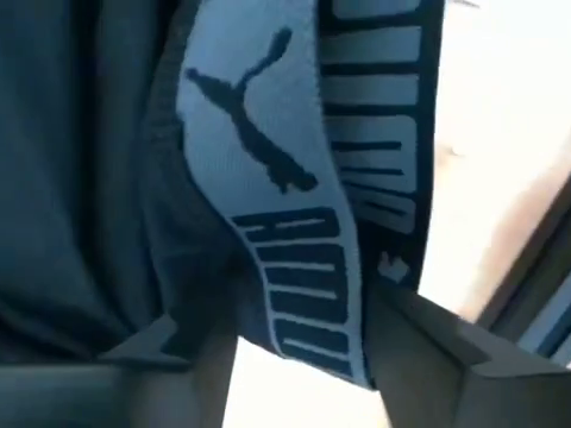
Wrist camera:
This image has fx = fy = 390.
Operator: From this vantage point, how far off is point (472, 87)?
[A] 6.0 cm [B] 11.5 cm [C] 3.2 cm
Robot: [B]
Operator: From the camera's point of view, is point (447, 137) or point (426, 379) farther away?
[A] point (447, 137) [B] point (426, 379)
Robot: [A]
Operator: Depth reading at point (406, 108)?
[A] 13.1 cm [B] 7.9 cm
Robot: [B]
